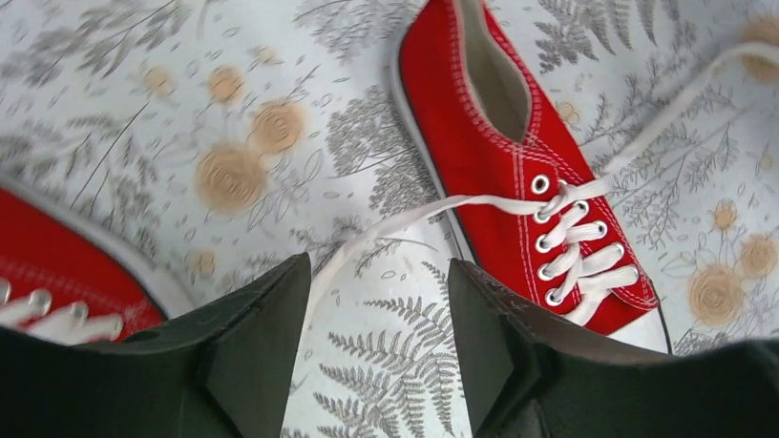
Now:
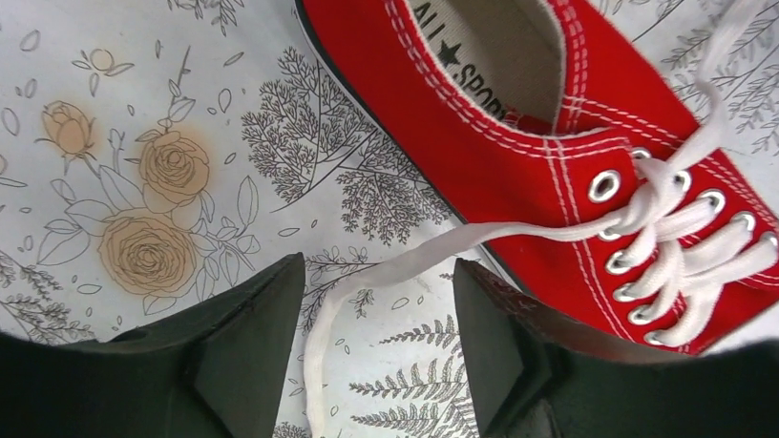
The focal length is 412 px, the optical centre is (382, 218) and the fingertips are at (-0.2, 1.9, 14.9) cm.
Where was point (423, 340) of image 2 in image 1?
[396, 311]
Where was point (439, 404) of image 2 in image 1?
[391, 375]
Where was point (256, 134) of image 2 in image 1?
[336, 125]
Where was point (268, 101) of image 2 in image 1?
[351, 109]
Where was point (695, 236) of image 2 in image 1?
[589, 248]
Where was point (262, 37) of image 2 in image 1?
[362, 74]
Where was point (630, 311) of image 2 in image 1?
[547, 291]
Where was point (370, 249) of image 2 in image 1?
[381, 224]
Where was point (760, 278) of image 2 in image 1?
[627, 293]
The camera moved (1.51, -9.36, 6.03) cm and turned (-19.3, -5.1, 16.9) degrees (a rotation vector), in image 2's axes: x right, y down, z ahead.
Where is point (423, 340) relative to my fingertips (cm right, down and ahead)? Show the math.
Same point in image 1: (396, 311)
Lens distortion: small
With the camera's turn undone = (396, 311) rotated by (19.3, 5.1, -16.9) degrees = (438, 159)
Disparity in y = 159 - 340 = -181 px
Pixels from centre = 159 - 218 = -59 px
Depth = (focal length × move down - pixels from centre × move ahead) / disparity = (412 × (-9.36) - (-59) × 6.03) / (-181) = (-3856.32 - (-355.77)) / (-181) = -3500.55 / (-181) = 19.3 cm
Right of the camera = (x - centre x) × depth / focal length = (423 - 382) × 19.3 / 412 = 1.9 cm
Down from the camera = (y - centre y) × depth / focal length = (340 - 218) × 19.3 / 412 = 5.7 cm
From the fingertips = (right, down, depth) - fingertips = (1.9, 5.7, 19.3) - (-0.2, 1.9, 14.9) = (2.1, 3.8, 4.4) cm
Is that point where the fingertips would close? no
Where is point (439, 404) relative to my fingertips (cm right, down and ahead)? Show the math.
Same point in image 1: (391, 375)
Lens distortion: small
With the camera's turn undone = (391, 375) rotated by (19.3, 5.1, -16.9) degrees = (449, 218)
Disparity in y = 218 - 404 = -186 px
Pixels from centre = 218 - 218 = 0 px
Depth = (focal length × move down - pixels from centre × move ahead) / disparity = (412 × (-9.36) - 0 × 6.03) / (-186) = (-3856.32 - 0) / (-186) = -3856.32 / (-186) = 20.7 cm
Right of the camera = (x - centre x) × depth / focal length = (439 - 382) × 20.7 / 412 = 2.9 cm
Down from the camera = (y - centre y) × depth / focal length = (404 - 218) × 20.7 / 412 = 9.3 cm
From the fingertips = (right, down, depth) - fingertips = (2.9, 9.3, 20.7) - (-0.2, 1.9, 14.9) = (3.1, 7.4, 5.8) cm
Is that point where the fingertips would close? no
